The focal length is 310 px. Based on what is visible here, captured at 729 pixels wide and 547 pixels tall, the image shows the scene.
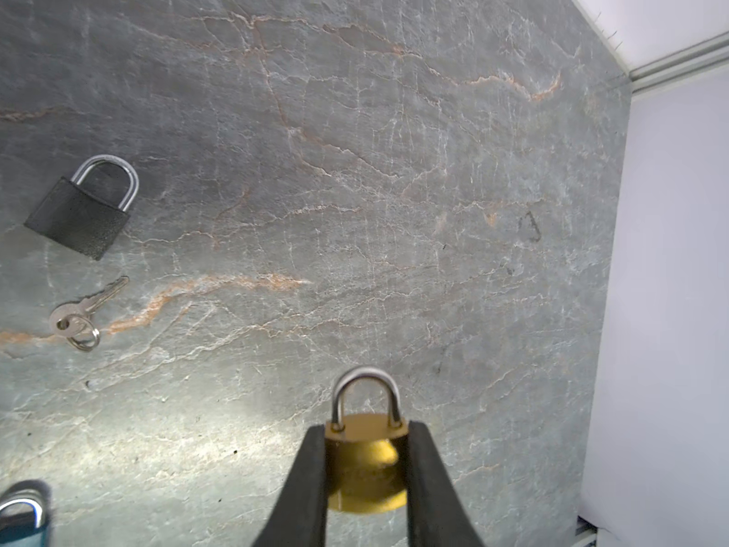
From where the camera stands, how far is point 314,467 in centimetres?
7.2

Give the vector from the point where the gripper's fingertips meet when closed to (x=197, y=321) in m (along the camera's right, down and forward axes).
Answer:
(-0.104, -0.021, 0.099)

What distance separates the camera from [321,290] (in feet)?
0.781

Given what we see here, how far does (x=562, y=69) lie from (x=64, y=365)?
56.7 cm

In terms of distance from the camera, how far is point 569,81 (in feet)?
1.354

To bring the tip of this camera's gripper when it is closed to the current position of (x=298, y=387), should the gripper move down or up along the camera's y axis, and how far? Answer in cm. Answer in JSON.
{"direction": "down", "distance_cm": 3.1}

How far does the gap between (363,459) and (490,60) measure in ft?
1.258

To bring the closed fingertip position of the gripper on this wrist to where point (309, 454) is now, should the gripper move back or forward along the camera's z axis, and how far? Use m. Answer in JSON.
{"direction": "back", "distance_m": 0.018}

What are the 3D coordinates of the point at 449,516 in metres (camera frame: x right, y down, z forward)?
(0.017, 0.044, 0.061)

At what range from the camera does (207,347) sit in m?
0.198

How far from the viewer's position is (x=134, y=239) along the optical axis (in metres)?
0.175

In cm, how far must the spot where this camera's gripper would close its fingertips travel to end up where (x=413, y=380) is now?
20.6

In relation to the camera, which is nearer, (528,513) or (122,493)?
(122,493)

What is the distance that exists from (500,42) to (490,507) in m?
0.491

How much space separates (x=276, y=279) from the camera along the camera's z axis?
0.219 m

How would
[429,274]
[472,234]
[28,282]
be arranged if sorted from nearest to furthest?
[28,282]
[429,274]
[472,234]

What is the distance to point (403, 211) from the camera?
276 mm

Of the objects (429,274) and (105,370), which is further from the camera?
(429,274)

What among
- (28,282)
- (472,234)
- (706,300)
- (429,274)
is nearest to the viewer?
(28,282)

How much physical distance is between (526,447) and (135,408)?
1.397 feet

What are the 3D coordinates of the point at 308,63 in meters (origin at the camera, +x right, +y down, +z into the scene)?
(-0.042, -0.145, 0.223)

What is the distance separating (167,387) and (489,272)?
30.9 centimetres

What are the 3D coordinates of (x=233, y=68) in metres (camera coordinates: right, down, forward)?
(-0.086, -0.125, 0.197)

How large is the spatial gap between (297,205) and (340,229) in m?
0.038

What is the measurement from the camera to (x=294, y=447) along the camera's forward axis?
0.763ft

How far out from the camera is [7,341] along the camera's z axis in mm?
150

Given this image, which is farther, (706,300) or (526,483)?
(706,300)
